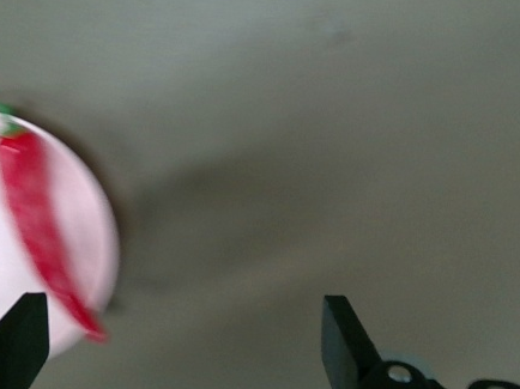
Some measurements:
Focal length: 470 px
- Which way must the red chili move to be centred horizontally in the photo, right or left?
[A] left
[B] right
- B
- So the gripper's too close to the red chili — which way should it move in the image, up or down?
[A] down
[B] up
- A
